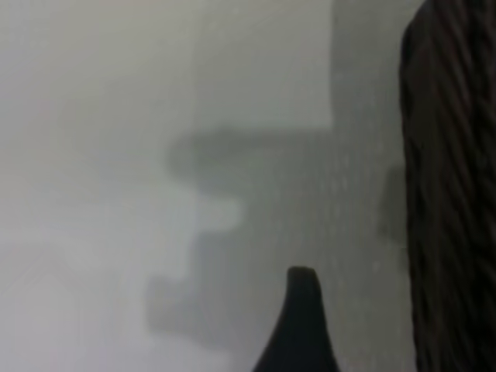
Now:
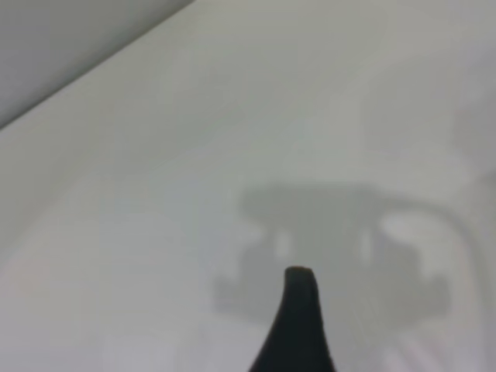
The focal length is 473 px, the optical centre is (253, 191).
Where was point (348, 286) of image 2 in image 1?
[240, 243]
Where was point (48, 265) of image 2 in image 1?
out of view
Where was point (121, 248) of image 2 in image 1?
out of view
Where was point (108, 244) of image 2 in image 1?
out of view
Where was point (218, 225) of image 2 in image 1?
[72, 119]
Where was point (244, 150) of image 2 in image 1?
[134, 17]
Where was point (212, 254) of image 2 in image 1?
[54, 160]
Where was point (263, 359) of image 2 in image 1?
on the gripper
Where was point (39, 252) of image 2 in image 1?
out of view
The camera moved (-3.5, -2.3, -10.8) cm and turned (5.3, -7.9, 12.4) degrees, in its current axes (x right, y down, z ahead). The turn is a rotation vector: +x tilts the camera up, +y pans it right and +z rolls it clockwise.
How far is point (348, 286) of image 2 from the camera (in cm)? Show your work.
In image 1: (240, 243)
Lens distortion: small
Corrected for the turn = (240, 243) rotated by (-5.3, 7.9, -12.4) degrees = (322, 283)
Disparity in x = 322 - 348 = -26 px
Pixels from centre = 322 - 253 = 69 px
Depth = (focal length * move right - pixels from centre * move ahead) / disparity = (473 * (-3.5) - 69 * (-10.8)) / (-26) = (-1655.5 - (-745.2)) / (-26) = -910.3 / (-26) = 35.0 cm
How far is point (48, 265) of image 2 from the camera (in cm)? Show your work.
In image 1: out of view, so can't triangulate
Estimated depth ~ 38.5 cm
